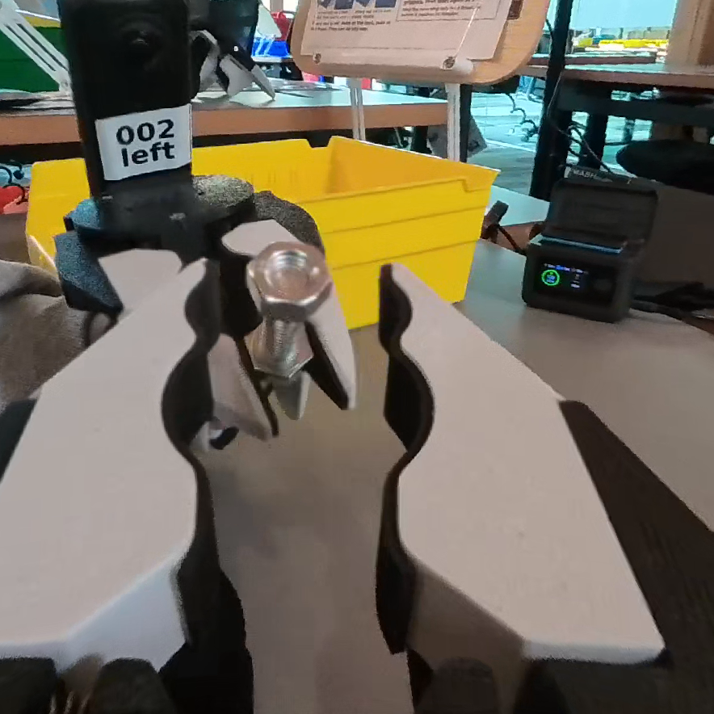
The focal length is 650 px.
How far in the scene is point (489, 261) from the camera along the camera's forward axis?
2.014 ft

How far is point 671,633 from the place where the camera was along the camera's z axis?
0.069 meters

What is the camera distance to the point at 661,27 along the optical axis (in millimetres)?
4268

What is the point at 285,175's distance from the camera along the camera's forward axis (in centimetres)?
60.5

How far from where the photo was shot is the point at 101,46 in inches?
8.63

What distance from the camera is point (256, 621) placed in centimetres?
23.4

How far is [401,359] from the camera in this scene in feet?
0.346

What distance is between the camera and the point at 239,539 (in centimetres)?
27.0

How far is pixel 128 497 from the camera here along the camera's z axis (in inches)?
3.06
